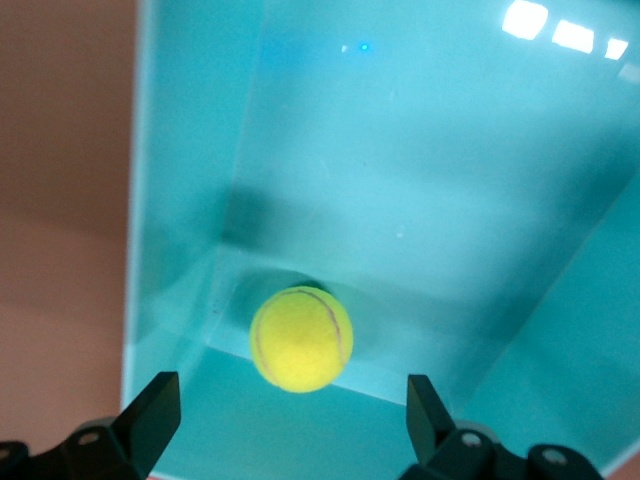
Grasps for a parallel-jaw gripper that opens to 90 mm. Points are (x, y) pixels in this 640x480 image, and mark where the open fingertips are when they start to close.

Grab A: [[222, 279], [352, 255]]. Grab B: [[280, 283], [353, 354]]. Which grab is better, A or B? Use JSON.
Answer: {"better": "B", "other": "misses"}

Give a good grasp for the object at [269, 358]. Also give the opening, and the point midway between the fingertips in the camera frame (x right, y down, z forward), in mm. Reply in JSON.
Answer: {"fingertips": [[238, 313], [369, 342]], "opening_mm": 87, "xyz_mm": [-12, 56, 251]}

